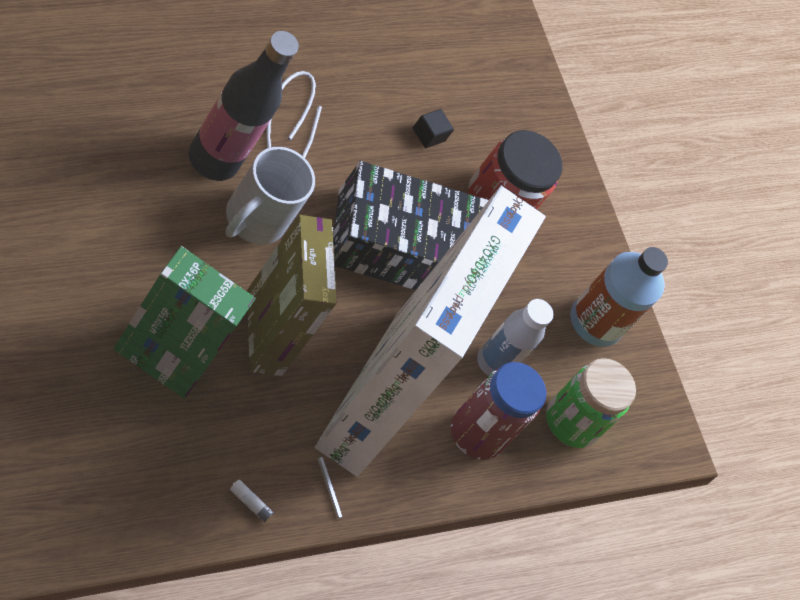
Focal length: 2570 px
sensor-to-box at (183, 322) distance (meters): 2.6
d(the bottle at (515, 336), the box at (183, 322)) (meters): 0.4
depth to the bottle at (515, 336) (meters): 2.8
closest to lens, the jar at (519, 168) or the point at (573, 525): jar at (519, 168)
